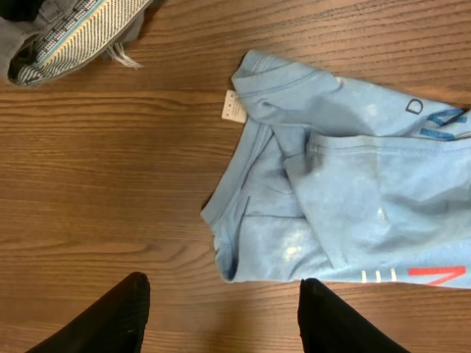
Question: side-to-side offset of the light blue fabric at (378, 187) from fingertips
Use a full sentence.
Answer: Laterally, the light blue fabric at (378, 187) lies away from the gripper tips by 14.6 centimetres to the right.

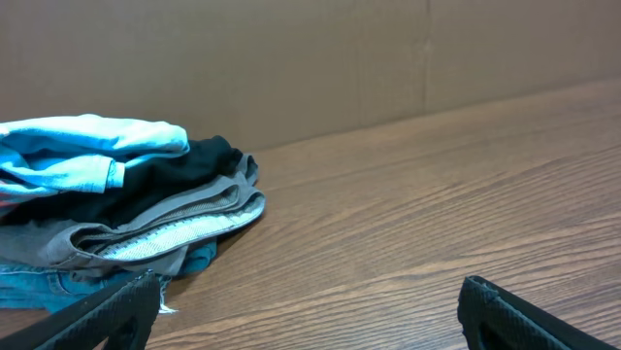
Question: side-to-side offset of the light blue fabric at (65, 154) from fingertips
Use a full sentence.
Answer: Laterally, the light blue fabric at (65, 154) lies away from the gripper tips by 21.3 centimetres to the left.

